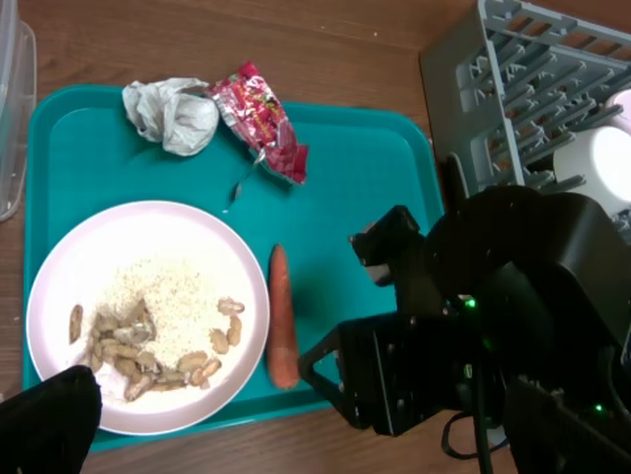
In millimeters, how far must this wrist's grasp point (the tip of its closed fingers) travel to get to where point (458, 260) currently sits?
109

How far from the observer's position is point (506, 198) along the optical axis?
188 mm

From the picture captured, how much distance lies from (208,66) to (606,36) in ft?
1.754

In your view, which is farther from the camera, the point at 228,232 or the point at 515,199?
the point at 228,232

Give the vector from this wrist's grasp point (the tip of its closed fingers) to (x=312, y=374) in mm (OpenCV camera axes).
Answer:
(1, 66, 217)

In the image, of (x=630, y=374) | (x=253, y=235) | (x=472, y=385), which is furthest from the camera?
(x=253, y=235)

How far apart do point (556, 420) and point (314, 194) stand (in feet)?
1.262

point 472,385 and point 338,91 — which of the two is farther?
point 338,91

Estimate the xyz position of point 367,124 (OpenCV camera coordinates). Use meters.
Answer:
(0.060, -0.131, 0.500)

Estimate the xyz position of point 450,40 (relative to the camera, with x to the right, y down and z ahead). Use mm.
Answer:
(163, -239, 522)

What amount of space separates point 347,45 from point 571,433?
20.84 inches

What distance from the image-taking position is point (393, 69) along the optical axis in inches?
21.64

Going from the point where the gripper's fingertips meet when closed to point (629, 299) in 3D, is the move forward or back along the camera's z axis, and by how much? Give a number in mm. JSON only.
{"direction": "forward", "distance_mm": 72}

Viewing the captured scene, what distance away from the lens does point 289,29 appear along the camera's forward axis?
1.643 feet

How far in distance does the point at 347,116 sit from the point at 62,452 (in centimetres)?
44.9

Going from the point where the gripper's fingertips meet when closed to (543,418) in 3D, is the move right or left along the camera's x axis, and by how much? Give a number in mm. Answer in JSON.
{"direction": "right", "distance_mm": 47}

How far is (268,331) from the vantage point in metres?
0.382

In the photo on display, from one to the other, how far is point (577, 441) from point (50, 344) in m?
0.345

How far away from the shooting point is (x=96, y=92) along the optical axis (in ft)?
1.233

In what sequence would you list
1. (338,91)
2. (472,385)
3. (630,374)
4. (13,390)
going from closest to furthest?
(630,374) → (472,385) → (13,390) → (338,91)

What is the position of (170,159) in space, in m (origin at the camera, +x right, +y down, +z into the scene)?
(-0.137, -0.073, 0.399)

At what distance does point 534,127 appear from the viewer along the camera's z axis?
0.562 metres

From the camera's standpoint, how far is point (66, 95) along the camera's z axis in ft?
1.195

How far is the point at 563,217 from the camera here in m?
0.160

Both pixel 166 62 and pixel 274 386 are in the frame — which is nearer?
pixel 274 386

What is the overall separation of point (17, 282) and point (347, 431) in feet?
1.025

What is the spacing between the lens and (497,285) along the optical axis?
0.169m
